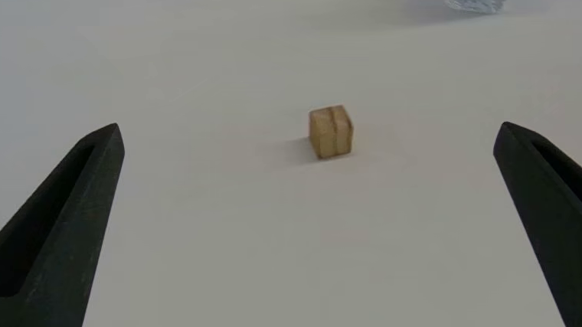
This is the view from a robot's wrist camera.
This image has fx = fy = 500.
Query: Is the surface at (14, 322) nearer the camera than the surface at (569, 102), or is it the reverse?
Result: the surface at (14, 322)
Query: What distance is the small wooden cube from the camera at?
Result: 34.2 centimeters
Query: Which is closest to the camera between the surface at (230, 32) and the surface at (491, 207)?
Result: the surface at (491, 207)
